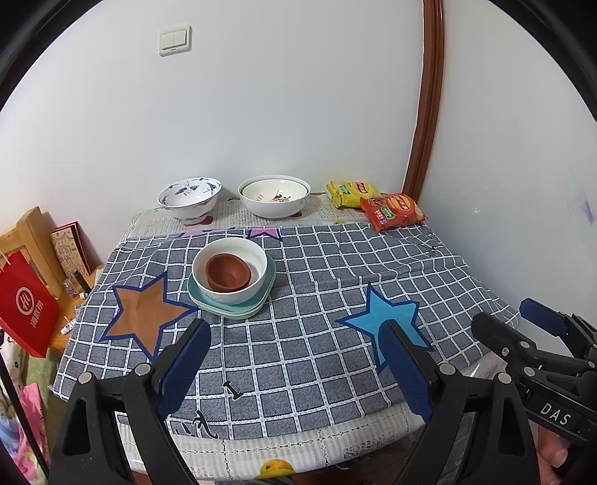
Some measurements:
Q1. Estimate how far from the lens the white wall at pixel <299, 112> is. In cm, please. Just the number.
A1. 57.1

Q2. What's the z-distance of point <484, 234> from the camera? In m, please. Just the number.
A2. 0.511

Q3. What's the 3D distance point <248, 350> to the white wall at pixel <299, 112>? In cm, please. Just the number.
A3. 62.3

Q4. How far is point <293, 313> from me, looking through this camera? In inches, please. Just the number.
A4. 14.8

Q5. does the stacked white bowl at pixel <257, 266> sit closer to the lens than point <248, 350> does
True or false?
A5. false

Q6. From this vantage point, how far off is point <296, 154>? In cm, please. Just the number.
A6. 65.6

